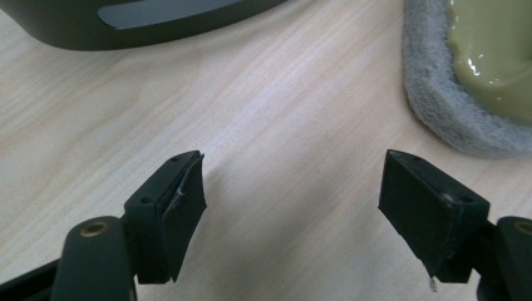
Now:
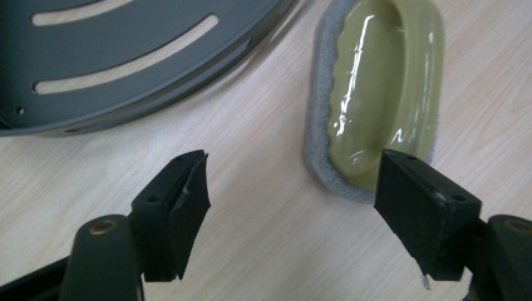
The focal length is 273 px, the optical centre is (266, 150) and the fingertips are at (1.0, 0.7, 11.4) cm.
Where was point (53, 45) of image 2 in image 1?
out of view
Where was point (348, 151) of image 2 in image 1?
[491, 54]
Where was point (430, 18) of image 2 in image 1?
out of view
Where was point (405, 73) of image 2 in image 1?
out of view
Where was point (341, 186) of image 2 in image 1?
[477, 116]
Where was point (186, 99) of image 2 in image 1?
[250, 20]
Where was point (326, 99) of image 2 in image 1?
[443, 3]
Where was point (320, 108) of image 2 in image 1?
[435, 15]
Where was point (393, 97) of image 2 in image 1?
out of view
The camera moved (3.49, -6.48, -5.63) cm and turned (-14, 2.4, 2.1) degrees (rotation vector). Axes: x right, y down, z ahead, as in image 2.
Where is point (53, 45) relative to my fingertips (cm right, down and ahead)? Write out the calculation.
In image 1: out of view, so can't triangulate
Depth: about 16.2 cm
Right of the camera: about -12.8 cm
Down from the camera: about -6.3 cm
Offset = (right, down, depth) - fingertips = (-12.8, -6.3, 16.2) - (1.0, 0.7, 11.4) = (-13.8, -7.0, 4.8) cm
Would closing now pinch that exact spot? no
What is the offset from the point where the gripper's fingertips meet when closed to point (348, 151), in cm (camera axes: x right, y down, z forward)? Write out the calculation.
In image 1: (491, 54)
Lens distortion: small
Corrected for the turn = (491, 54) rotated by (14, -2.4, -2.1) degrees = (495, -34)
Disparity in y = -34 - 151 = -185 px
Pixels from centre = -34 - 150 = -184 px
Depth = (focal length * move down - pixels from centre * move ahead) / disparity = (273 * (-6.48) - (-184) * (-5.63)) / (-185) = (-1769.04 - 1035.92) / (-185) = -2804.96 / (-185) = 15.2 cm
Right of the camera = (x - centre x) * depth / focal length = (348 - 266) * 15.2 / 273 = 4.6 cm
Down from the camera = (y - centre y) * depth / focal length = (151 - 150) * 15.2 / 273 = 0.1 cm
Offset = (right, down, depth) - fingertips = (4.6, 0.1, 15.2) - (1.0, 0.7, 11.4) = (3.6, -0.6, 3.8) cm
Would closing now pinch that exact spot? no
